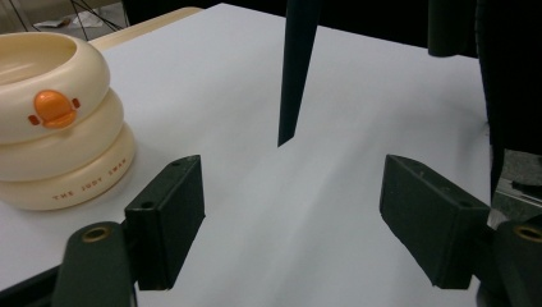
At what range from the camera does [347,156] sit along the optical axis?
26.6 centimetres

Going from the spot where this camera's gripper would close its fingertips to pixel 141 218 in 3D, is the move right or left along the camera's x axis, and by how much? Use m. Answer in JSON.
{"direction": "left", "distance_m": 0.040}

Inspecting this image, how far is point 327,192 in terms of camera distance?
23.4 cm

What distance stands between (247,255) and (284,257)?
0.084 feet

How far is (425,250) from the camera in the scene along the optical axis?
81 mm

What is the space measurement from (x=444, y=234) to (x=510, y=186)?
53.77 inches

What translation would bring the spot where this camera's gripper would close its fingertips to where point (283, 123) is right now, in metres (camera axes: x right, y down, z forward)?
(-0.003, -0.024, 0.039)

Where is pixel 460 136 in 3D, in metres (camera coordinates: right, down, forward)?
(0.206, -0.019, 0.299)

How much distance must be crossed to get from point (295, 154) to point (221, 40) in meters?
0.277

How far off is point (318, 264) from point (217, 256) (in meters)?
0.069

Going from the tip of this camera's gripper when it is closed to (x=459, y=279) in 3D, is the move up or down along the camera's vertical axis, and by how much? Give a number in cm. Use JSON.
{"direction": "down", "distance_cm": 2.6}

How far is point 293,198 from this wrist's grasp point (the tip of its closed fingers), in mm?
118

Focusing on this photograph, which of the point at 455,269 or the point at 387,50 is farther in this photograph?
the point at 387,50

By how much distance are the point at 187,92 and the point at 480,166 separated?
32.1cm

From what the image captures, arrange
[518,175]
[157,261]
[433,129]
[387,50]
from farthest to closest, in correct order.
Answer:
[518,175] > [387,50] > [433,129] > [157,261]

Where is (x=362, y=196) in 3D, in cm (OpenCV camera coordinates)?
(7.7, 3.6, 23.3)

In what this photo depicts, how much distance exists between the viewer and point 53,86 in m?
0.157

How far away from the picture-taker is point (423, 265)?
0.081 m

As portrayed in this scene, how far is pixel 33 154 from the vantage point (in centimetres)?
17.0

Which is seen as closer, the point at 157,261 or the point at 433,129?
the point at 157,261

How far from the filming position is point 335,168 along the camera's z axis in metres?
0.255

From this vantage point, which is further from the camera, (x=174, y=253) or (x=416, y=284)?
(x=416, y=284)

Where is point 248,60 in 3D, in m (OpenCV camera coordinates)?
(-0.032, -0.134, 0.399)

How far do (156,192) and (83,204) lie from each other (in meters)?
0.182

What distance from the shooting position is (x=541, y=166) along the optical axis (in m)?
1.197

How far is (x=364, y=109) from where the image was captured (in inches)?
12.82

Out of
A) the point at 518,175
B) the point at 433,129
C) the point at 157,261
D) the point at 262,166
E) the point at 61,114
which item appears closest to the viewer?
the point at 157,261
